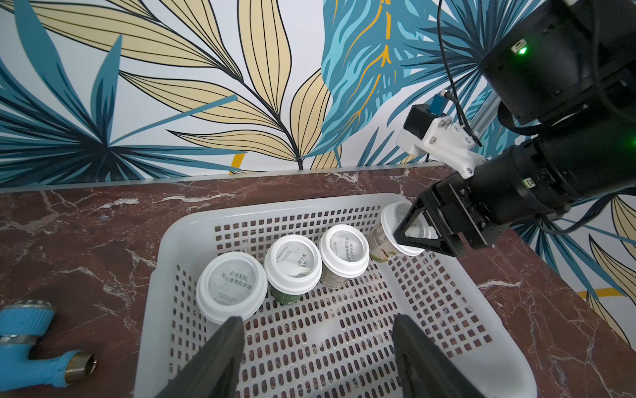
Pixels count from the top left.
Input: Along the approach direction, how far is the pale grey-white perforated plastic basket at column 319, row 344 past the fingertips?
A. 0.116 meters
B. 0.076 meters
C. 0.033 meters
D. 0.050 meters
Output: A
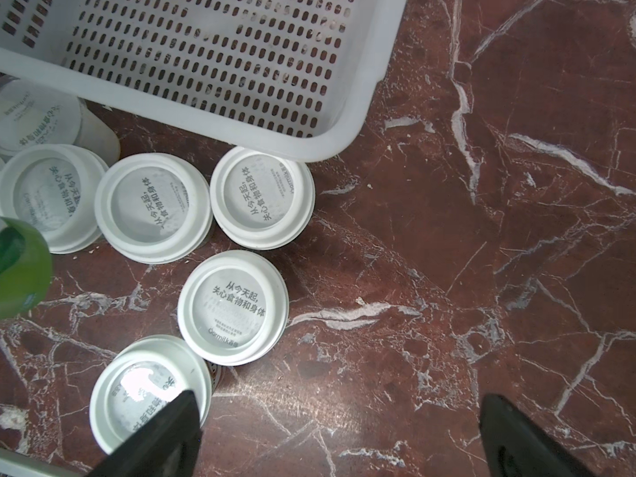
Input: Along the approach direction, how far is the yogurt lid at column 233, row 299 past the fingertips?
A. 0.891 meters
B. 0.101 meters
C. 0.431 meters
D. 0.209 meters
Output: B
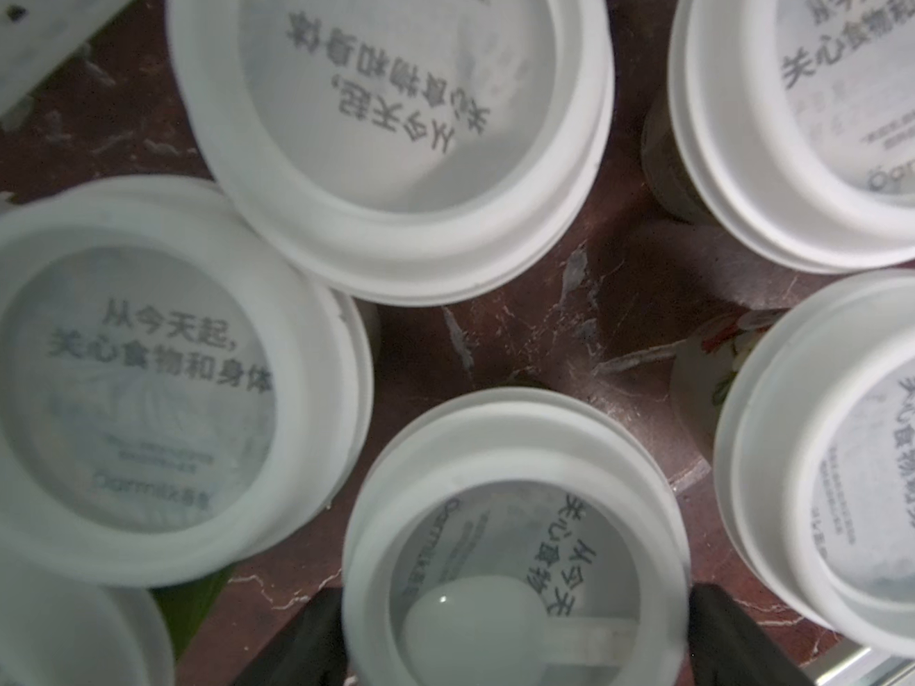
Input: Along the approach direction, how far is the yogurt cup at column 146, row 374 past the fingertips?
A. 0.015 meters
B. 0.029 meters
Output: A
